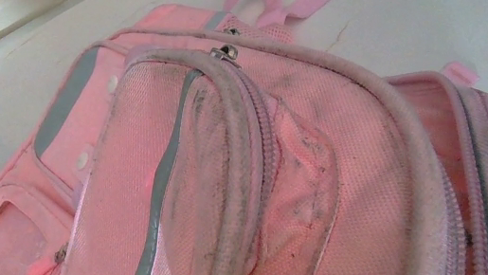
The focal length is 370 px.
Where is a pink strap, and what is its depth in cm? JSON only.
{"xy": [454, 70], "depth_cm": 32.0}
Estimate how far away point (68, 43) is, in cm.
43.5
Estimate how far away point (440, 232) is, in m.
0.07
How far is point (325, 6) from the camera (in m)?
0.37
